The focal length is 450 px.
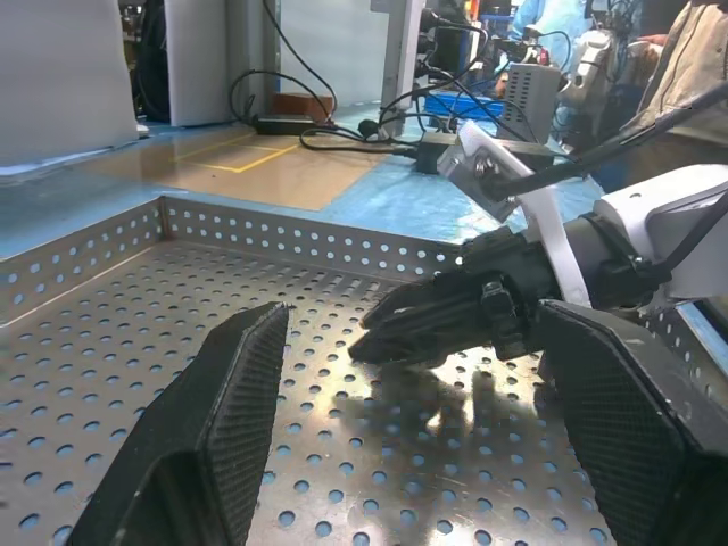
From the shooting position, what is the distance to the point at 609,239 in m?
0.22

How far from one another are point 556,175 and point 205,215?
0.29m

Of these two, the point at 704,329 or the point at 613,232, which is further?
the point at 704,329

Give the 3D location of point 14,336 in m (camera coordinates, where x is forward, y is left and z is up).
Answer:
(0.259, 0.205, -0.034)

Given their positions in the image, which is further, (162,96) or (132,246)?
(162,96)

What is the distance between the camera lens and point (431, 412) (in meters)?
0.22

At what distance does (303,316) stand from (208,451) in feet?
0.78

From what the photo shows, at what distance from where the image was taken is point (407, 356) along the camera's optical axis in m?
0.25

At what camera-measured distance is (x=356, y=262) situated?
357 mm

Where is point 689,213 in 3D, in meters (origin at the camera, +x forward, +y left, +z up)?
(0.201, -0.147, 0.029)

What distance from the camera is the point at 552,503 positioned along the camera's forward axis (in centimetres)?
17.8

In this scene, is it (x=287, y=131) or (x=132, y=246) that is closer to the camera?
(x=132, y=246)

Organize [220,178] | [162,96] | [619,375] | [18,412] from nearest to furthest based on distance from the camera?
[619,375], [18,412], [220,178], [162,96]

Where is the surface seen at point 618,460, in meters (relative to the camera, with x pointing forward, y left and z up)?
(0.072, -0.041, -0.030)

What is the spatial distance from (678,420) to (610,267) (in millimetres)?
171

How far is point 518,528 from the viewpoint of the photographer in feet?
0.55

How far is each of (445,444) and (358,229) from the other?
0.625 feet

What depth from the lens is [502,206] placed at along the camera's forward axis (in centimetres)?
22.9

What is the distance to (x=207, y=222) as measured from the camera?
15.06 inches

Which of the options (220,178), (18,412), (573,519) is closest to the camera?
(573,519)

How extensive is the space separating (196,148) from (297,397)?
58.8 cm

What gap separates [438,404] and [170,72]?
77.3 cm

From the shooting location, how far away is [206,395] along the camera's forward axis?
6.8 centimetres
